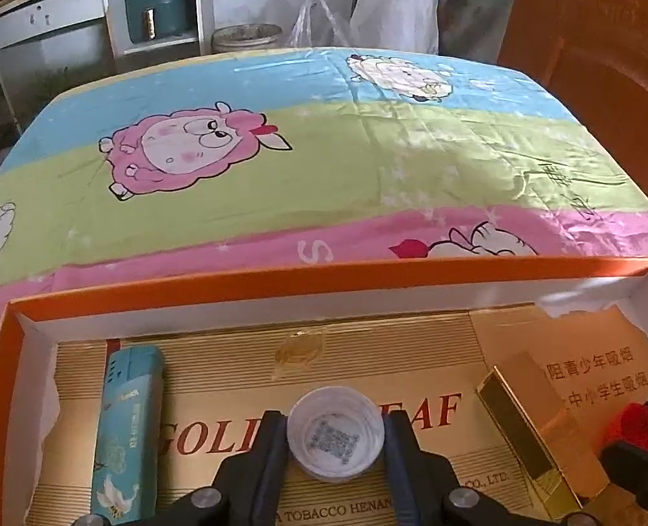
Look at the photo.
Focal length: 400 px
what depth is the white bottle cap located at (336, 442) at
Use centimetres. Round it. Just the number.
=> 11
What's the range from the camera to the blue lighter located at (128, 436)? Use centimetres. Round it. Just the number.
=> 11
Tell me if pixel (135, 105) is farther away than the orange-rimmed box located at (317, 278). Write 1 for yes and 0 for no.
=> 1
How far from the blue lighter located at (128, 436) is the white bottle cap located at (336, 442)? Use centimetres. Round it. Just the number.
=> 7
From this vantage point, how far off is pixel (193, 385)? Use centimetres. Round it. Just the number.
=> 13
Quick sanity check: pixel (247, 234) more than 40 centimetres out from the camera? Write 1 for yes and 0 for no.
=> 0
